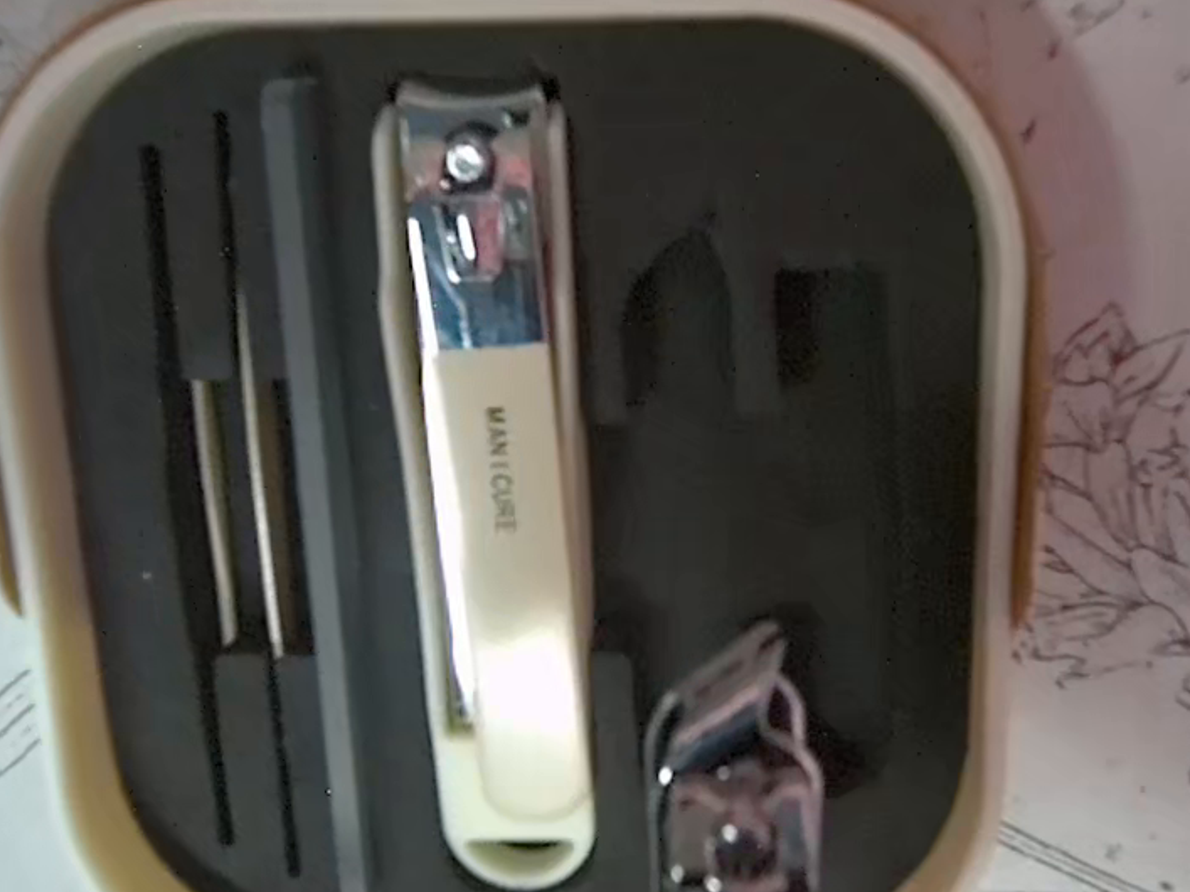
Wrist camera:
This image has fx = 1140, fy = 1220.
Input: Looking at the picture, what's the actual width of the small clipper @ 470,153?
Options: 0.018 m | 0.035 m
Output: 0.018 m
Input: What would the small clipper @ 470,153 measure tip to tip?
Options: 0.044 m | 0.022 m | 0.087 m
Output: 0.087 m
